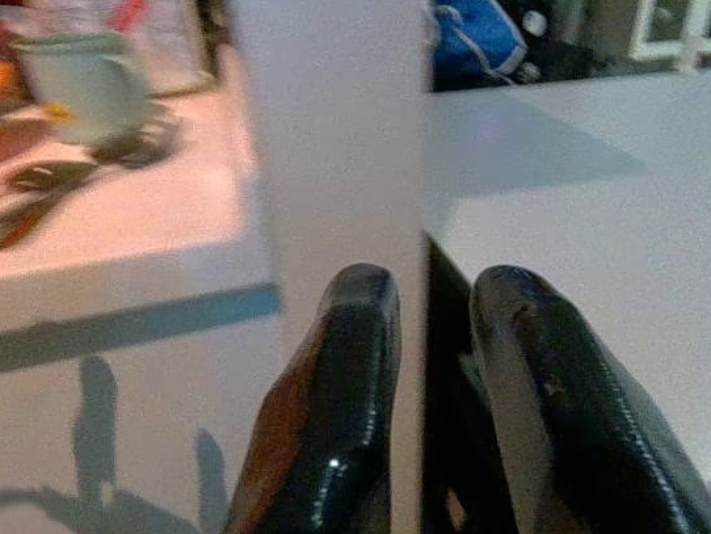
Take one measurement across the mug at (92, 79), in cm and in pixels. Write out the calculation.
Physical span ≈ 8.3 cm
Endpoints: (39, 103), (137, 61)
Span in pixels = sqrt((137 - 39)^2 + (103 - 61)^2) = 107 px
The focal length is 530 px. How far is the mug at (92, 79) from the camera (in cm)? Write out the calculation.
Depth = focal length * physical span / span in pixels = 530 * 8.3 / 107 = 41.1 cm
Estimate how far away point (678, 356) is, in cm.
32.6
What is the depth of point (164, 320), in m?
0.316
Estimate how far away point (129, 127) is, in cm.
45.0
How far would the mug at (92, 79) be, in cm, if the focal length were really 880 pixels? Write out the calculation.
Depth = focal length * physical span / span in pixels = 880 * 8.3 / 107 = 68.3 cm
